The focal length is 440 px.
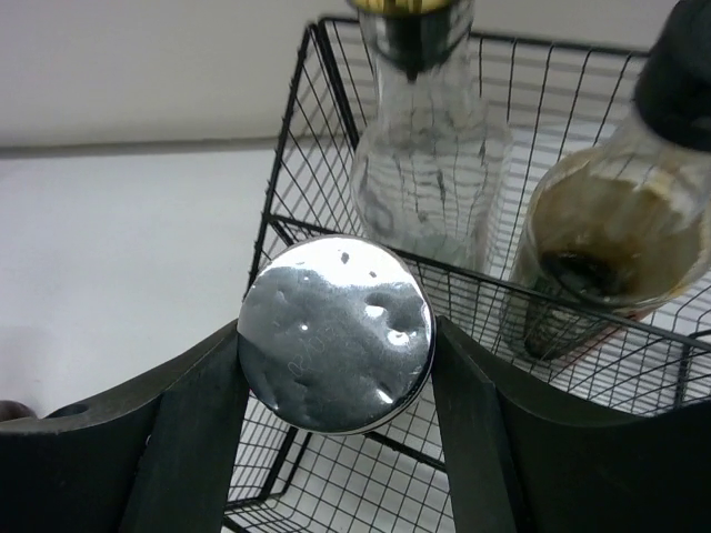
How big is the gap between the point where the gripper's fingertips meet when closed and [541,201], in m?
0.09

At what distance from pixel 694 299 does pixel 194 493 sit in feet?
1.23

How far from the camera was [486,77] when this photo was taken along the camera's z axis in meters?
0.39

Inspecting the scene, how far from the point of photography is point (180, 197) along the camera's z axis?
19.05 inches

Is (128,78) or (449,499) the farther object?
(128,78)

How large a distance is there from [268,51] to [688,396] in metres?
0.44

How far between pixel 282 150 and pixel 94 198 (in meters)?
0.41

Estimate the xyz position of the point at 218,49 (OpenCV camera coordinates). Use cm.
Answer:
(-13.0, -20.6, 40.6)

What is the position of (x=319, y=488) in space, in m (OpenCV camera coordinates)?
(-0.029, 0.167, 0.334)

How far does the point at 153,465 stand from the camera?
0.08 meters

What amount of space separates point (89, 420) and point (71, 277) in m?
0.49

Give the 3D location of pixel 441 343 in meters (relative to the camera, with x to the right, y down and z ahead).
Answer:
(0.024, 0.022, 0.128)

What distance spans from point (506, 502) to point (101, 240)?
517 mm

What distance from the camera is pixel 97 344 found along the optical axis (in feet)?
1.41

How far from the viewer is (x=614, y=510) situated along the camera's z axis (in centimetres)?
4.9

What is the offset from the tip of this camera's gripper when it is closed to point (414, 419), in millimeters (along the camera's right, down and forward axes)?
(49, 95, 187)

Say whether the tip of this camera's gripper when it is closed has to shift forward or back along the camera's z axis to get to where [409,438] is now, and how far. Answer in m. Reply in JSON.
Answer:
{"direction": "forward", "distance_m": 0.183}

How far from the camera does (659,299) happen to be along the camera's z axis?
15.4 centimetres

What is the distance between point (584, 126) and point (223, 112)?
372 mm

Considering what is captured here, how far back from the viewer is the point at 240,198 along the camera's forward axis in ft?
1.52

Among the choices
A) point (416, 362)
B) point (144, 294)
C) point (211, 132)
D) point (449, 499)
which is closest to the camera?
point (416, 362)

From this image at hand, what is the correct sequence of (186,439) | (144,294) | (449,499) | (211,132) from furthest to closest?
(211,132)
(144,294)
(449,499)
(186,439)

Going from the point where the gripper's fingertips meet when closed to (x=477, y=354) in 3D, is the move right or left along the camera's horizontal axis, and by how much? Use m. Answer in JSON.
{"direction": "right", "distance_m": 0.034}

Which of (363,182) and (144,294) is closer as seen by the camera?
(363,182)

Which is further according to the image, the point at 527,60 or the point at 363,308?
the point at 527,60

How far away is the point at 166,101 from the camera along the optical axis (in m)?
0.48

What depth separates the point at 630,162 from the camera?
12.1 centimetres
